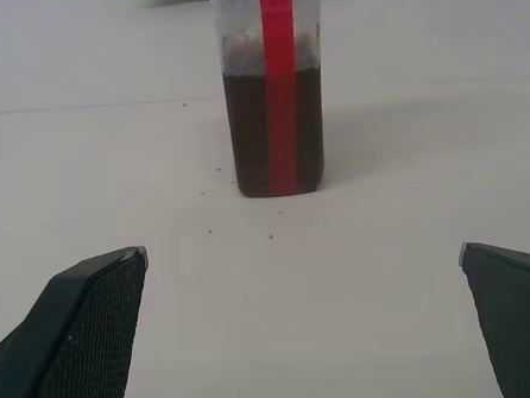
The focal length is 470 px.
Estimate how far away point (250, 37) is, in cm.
18.9
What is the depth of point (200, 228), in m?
0.20
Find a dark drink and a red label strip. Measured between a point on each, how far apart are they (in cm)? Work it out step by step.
Dark drink: at (257, 146), depth ≈ 21.3 cm
Red label strip: at (281, 137), depth ≈ 21.0 cm
Difference in the image plane ≈ 1.1 cm
Depth difference = 21.3 - 21.0 = 0.3 cm
Distance = sqrt(difference in the image plane^2 + depth difference^2) = sqrt(1.1^2 + 0.3^2) = 1.1 cm
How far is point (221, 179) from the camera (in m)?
0.23
